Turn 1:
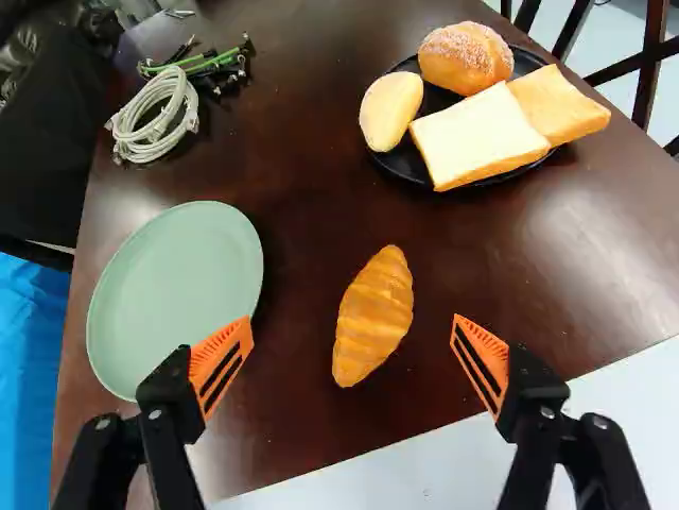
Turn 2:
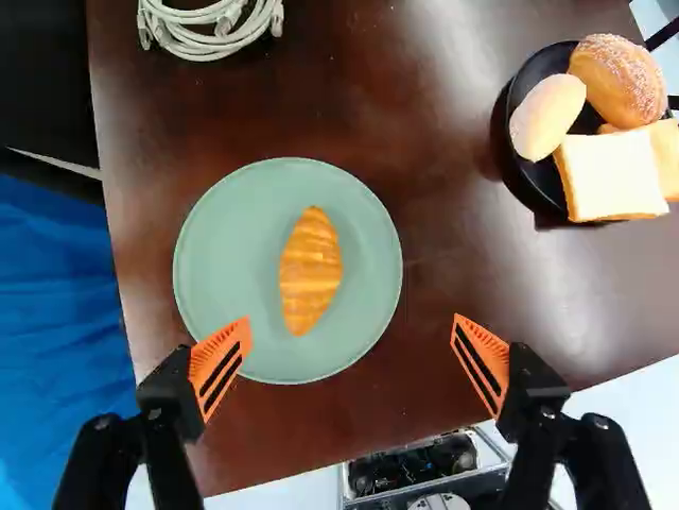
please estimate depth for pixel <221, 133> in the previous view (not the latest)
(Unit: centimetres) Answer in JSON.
{"value_cm": 43.7}
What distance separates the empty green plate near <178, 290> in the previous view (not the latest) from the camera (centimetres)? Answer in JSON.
{"value_cm": 32.7}
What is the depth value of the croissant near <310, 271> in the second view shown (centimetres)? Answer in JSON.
{"value_cm": 26.1}
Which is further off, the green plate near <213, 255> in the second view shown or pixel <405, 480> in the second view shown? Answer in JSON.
{"value": "pixel <405, 480> in the second view shown"}
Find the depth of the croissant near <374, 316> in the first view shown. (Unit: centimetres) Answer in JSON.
{"value_cm": 22.0}
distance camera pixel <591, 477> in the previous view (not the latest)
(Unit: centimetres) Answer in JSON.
{"value_cm": 8.9}
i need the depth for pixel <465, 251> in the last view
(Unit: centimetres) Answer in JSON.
{"value_cm": 31.8}
